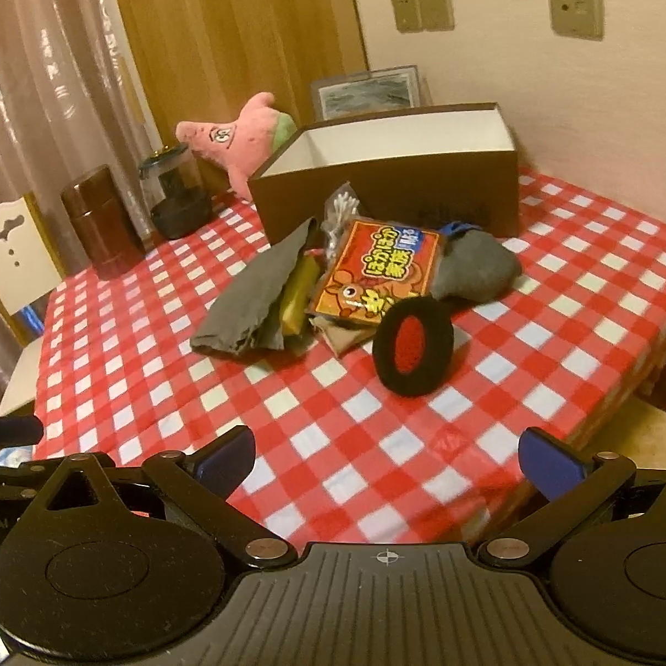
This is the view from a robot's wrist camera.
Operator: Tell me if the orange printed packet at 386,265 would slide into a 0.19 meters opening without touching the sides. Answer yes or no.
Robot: yes
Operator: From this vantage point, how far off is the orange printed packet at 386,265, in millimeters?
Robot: 411 millimeters
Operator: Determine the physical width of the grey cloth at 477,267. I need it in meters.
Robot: 0.077 meters
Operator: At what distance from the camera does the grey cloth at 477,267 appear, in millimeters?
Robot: 408 millimeters
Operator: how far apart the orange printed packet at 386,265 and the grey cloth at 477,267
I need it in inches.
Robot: 3.6 inches
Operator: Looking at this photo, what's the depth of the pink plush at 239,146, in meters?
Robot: 0.671 meters
